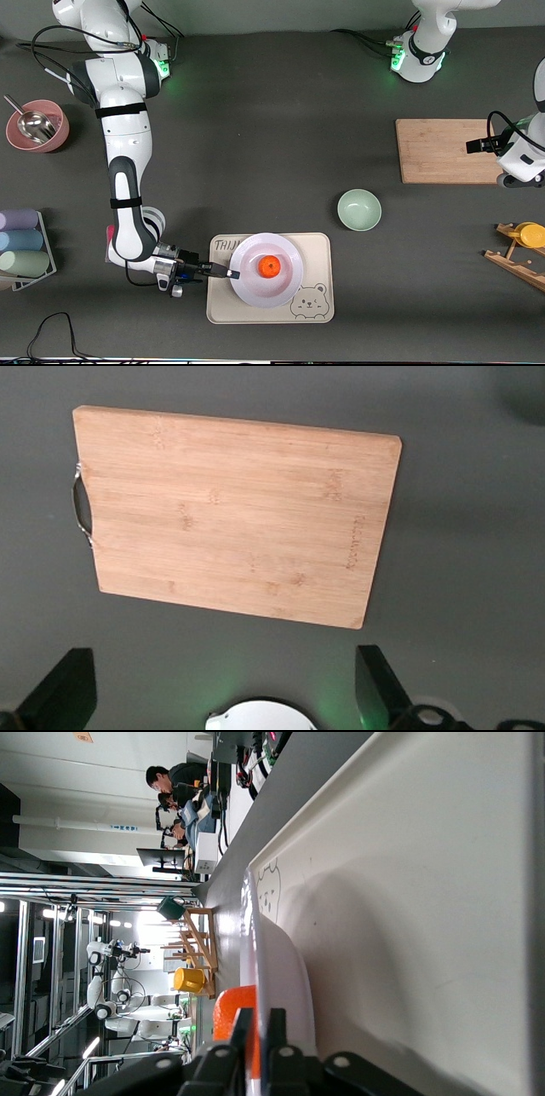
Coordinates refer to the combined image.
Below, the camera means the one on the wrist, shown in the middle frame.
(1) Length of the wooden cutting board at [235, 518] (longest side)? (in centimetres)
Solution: 35.2 cm
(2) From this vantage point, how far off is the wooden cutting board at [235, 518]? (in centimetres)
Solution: 48.8 cm
